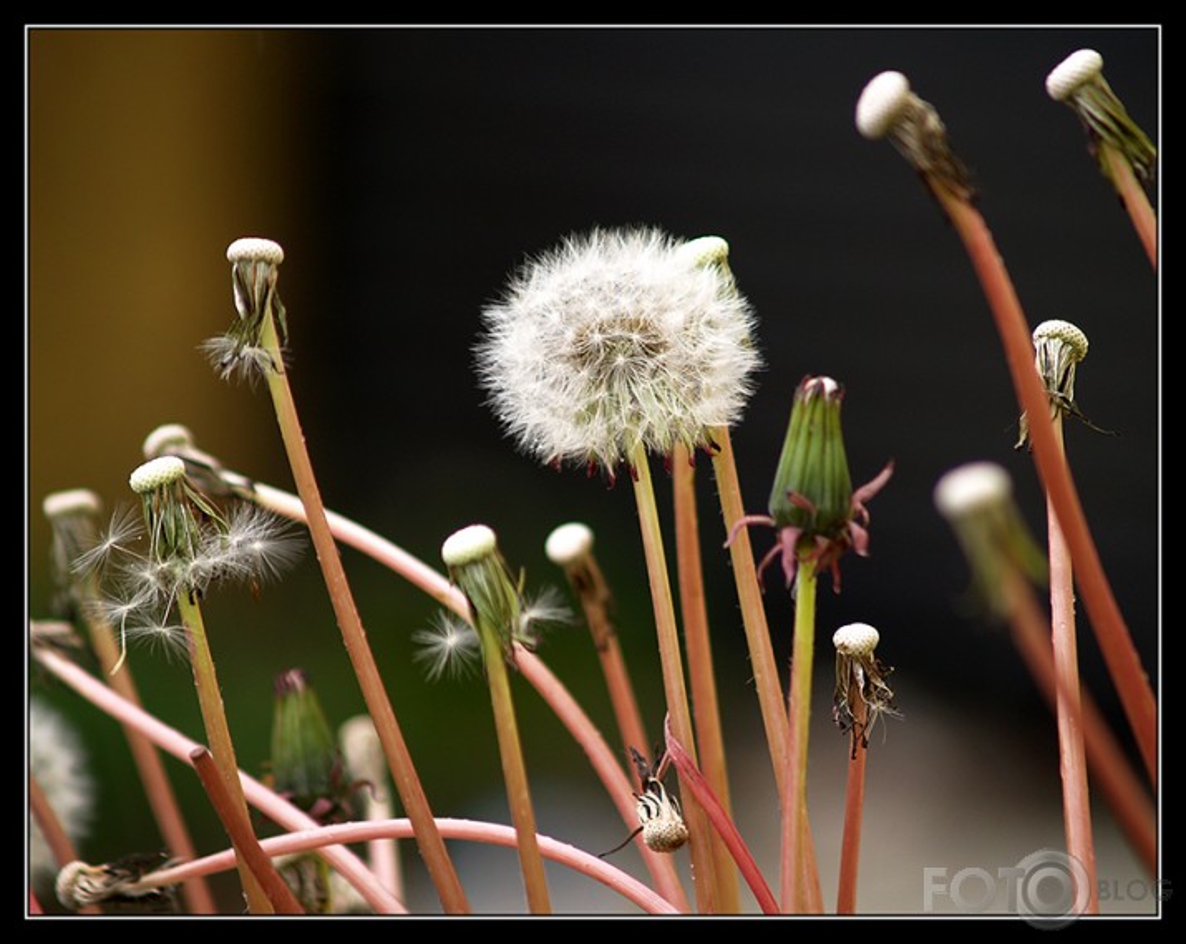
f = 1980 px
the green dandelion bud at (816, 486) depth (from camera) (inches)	10.6
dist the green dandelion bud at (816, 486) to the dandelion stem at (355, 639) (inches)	3.1
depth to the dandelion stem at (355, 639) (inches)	11.9
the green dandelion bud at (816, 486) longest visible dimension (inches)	1.1
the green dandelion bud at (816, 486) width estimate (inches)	0.6
